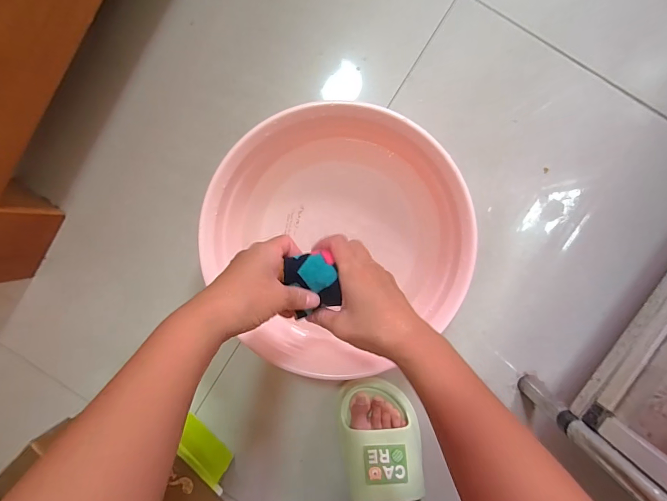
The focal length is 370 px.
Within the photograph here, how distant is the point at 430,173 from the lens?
1.444 feet

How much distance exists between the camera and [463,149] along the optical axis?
519mm

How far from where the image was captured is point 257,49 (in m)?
0.531

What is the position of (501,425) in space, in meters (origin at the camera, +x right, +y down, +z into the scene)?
(0.124, 0.129, 0.269)

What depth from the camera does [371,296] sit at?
321mm

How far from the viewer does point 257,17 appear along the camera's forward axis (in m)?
0.527

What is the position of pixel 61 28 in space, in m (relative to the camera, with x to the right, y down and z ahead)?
(-0.292, -0.238, 0.392)

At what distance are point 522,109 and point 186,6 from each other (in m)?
0.491

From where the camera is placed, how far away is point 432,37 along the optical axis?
0.507 meters

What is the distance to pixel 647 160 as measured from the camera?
0.515 metres

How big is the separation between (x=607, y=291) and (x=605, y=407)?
200 mm

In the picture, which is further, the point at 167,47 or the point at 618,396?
the point at 167,47

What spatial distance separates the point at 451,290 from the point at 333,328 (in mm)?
174

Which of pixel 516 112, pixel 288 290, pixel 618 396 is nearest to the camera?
pixel 288 290

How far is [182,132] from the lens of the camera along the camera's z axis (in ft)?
1.744

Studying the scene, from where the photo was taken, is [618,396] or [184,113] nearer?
[618,396]

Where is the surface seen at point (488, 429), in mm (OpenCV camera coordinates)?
(115, 132, 270)

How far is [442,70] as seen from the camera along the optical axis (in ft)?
1.659

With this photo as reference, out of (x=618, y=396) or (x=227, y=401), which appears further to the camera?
(x=227, y=401)

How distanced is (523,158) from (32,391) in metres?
0.812

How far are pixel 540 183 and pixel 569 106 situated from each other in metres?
0.110

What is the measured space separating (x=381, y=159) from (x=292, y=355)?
0.899 ft

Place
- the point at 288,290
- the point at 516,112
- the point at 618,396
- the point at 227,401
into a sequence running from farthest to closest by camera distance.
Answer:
1. the point at 227,401
2. the point at 516,112
3. the point at 618,396
4. the point at 288,290
